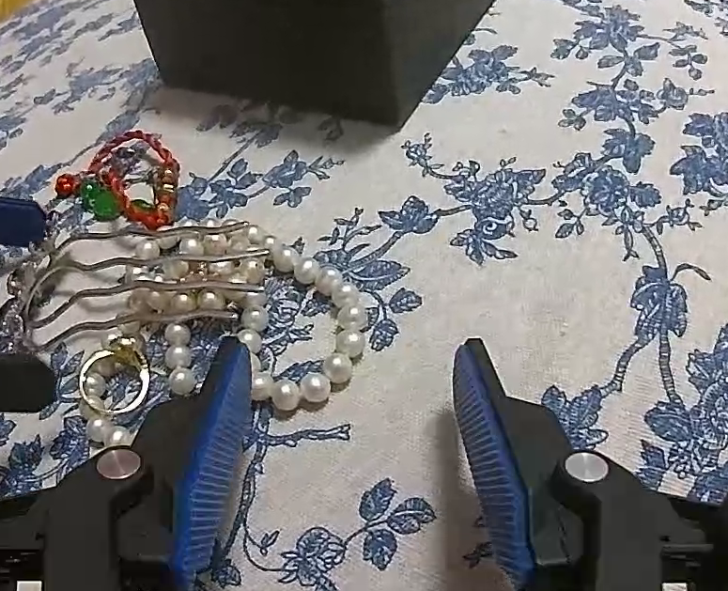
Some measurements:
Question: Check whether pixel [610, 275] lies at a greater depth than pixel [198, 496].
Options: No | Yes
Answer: Yes

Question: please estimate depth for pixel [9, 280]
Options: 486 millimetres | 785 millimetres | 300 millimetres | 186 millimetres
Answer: 186 millimetres

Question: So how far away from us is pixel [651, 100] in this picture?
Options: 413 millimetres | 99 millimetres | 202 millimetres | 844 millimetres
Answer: 202 millimetres

